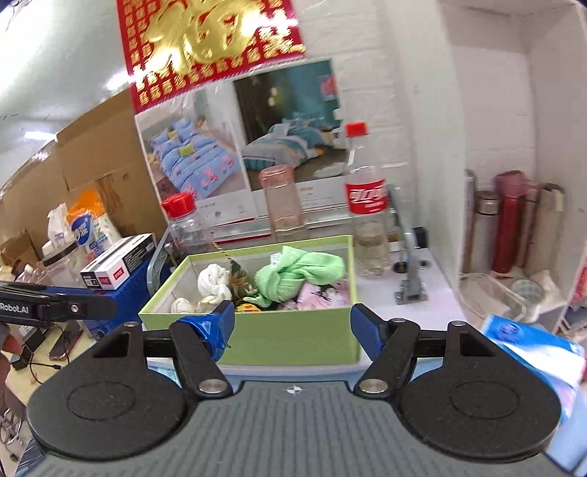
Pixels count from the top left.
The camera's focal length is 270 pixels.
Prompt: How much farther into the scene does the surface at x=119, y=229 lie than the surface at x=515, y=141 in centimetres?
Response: 19.0 cm

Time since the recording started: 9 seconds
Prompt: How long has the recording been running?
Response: The recording has been running for 9 seconds.

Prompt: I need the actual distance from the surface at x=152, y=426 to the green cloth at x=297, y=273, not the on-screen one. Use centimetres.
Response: 32.6 cm

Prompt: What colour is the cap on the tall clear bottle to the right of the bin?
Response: Red

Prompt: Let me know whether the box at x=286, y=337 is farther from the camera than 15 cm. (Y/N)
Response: Y

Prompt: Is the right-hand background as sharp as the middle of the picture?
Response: No, the background on the right looks noticeably blurrier than the middle.

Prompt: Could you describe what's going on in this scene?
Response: A black gripper reaches toward a cluttered white work surface holding an open bin of soft items. Clear bottles and jars stand around it, with bedroom pictures and a red and gold decoration behind. More containers and packages fill the left and right sides.

